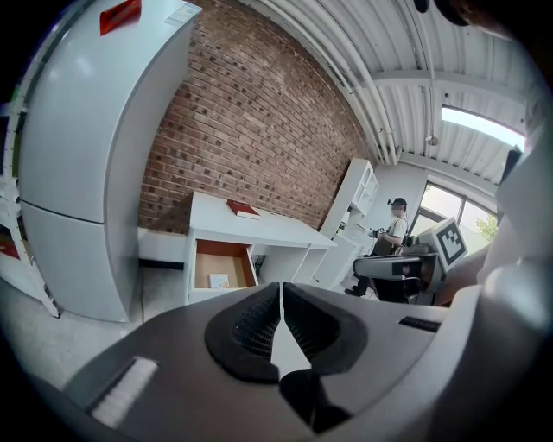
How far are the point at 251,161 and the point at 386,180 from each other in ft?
9.613

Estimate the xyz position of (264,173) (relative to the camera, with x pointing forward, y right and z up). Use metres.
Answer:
(1.207, -0.135, 0.439)

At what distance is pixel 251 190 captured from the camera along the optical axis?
1207 millimetres

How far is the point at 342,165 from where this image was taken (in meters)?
1.834

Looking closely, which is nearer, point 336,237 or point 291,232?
point 291,232

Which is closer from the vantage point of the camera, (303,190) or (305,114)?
(305,114)

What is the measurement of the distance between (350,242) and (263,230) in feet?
4.769

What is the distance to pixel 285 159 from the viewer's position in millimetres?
1268

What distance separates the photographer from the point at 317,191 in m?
1.729

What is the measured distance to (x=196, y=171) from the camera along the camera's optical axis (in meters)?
0.877

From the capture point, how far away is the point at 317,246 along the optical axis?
103.4cm

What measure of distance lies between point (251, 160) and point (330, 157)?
3.670 feet

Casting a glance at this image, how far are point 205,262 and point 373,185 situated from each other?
2.755 meters

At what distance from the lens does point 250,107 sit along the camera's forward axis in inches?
34.60

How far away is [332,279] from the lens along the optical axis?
5.791 ft

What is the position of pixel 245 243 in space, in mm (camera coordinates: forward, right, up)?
(691, -179, -130)

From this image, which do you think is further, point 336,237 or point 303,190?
point 336,237
